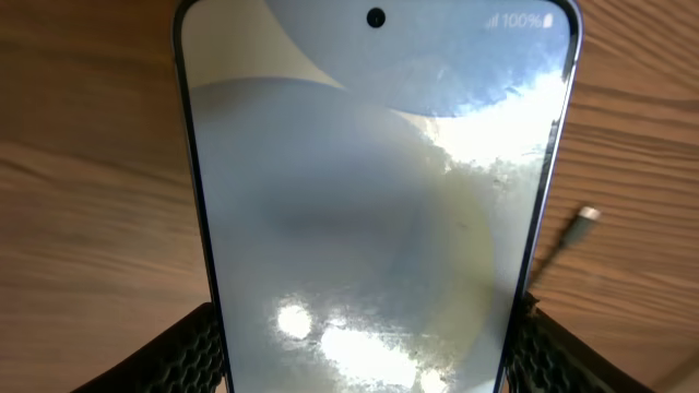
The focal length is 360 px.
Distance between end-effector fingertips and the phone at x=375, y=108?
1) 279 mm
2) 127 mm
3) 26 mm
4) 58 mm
4
